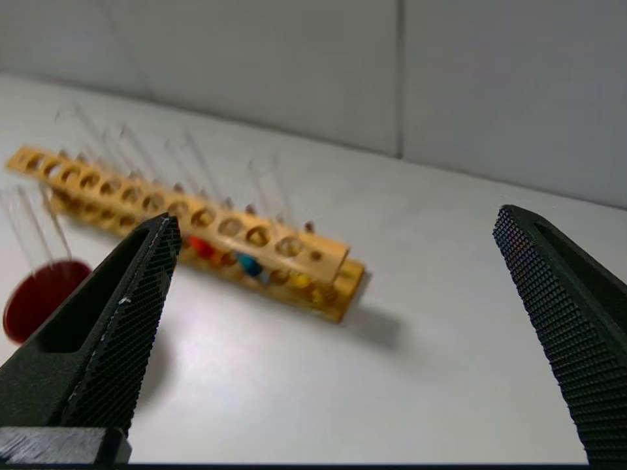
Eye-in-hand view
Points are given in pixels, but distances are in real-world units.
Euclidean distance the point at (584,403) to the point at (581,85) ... 34.0 centimeters.
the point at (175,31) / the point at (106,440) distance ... 54.2 centimeters.
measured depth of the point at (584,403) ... 8.7 centimeters.
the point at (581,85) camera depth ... 34.4 centimeters.
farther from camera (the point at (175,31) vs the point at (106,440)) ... The point at (175,31).
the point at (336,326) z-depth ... 39.7 centimeters.
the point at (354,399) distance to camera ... 35.6 centimeters.
